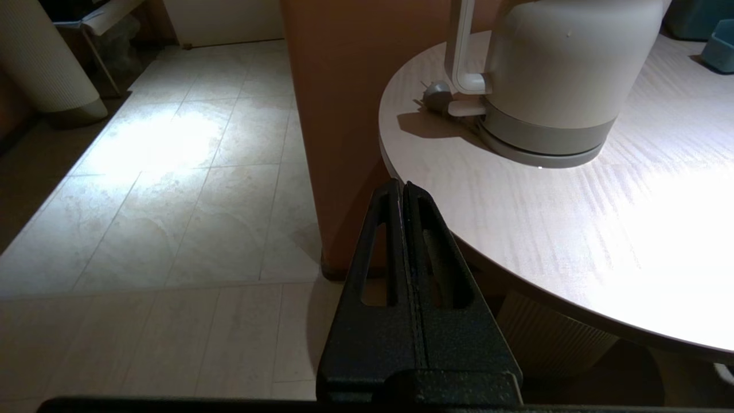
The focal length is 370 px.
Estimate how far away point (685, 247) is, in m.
0.321
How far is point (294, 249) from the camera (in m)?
1.345
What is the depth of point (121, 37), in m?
2.222
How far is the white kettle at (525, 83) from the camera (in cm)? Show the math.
True span: about 16.5 cm
Edges: (453, 83), (632, 83)
Span in the image = 632 - 453 = 179 px
Depth = focal length * true span / span in the image = 370 * 16.5 / 179 = 34.1 cm
